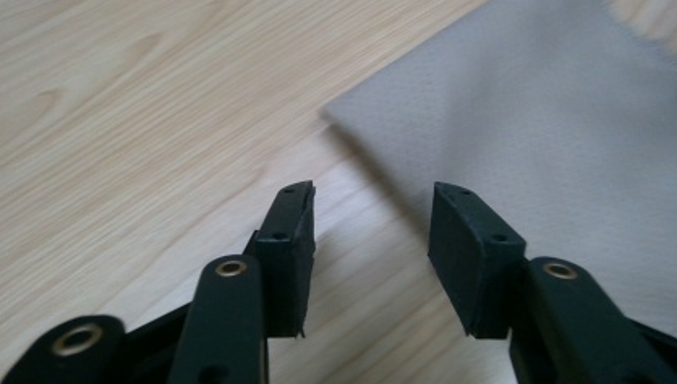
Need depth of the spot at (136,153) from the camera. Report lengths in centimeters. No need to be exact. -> Approximately 14 centimeters.
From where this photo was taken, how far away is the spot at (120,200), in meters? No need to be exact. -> Approximately 0.13 meters.
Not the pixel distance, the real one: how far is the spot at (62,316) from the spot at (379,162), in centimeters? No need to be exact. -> Approximately 11 centimeters.
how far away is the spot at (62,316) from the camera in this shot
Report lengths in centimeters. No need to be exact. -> Approximately 11 centimeters.
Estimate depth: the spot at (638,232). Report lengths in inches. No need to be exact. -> Approximately 4 inches.
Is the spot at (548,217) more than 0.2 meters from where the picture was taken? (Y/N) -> N.
